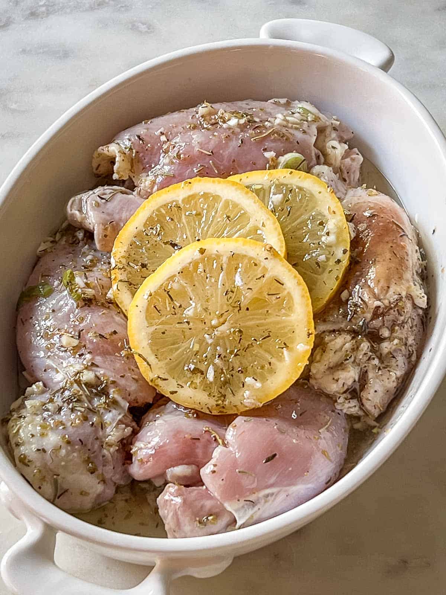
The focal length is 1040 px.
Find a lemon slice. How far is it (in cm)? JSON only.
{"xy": [222, 325], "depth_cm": 34.5}
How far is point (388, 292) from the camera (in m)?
0.361
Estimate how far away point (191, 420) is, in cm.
34.9
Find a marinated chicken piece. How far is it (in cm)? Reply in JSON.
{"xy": [226, 142], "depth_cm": 39.1}
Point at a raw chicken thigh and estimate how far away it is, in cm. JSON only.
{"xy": [74, 378], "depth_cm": 35.5}
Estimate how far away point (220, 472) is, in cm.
33.4
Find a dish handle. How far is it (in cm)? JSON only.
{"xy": [331, 38], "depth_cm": 41.6}
